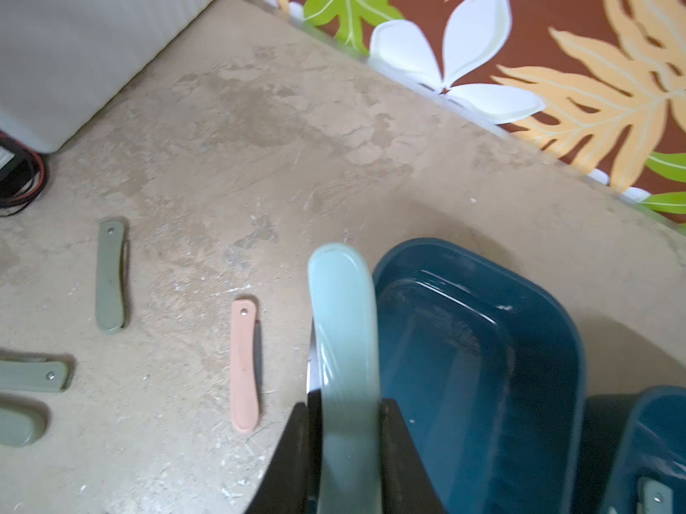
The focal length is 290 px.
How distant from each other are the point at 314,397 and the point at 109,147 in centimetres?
35.0

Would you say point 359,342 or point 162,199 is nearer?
point 359,342

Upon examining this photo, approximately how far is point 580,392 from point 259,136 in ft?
1.168

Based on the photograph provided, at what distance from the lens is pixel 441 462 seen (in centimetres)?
23.6

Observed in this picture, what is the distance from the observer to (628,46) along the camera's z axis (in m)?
0.271

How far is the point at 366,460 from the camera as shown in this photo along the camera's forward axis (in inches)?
3.40

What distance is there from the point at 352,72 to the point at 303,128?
0.348 feet

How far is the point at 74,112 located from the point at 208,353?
262 mm

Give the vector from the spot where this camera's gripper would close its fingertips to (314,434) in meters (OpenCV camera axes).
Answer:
(-0.008, -0.001, -0.008)

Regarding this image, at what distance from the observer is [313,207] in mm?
302

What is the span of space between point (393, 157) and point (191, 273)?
0.794ft

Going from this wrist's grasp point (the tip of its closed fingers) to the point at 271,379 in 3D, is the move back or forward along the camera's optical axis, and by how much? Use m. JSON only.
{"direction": "forward", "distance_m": 0.151}

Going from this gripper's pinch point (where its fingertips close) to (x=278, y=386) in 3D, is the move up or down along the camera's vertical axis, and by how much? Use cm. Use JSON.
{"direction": "down", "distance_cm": 5.2}

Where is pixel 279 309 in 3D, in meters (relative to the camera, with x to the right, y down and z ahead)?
(-0.058, 0.045, 0.265)

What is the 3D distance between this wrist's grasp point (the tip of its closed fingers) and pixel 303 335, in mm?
169

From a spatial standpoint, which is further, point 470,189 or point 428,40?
point 428,40

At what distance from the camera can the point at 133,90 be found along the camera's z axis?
326mm

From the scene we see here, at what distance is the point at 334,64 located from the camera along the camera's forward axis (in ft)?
1.212

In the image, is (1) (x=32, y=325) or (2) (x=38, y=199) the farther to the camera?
(2) (x=38, y=199)

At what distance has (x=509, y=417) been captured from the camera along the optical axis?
0.245 m

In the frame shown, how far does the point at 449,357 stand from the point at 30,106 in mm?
424

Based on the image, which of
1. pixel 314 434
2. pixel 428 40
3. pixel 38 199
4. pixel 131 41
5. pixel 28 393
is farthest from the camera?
pixel 428 40

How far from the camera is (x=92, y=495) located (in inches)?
8.28

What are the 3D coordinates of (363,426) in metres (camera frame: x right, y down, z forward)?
(0.006, 0.048, 0.088)

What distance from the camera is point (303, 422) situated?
0.083 metres

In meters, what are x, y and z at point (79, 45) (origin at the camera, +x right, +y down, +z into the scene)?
(-0.241, -0.181, 0.259)

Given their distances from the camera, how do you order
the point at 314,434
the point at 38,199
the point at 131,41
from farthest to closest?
the point at 131,41, the point at 38,199, the point at 314,434
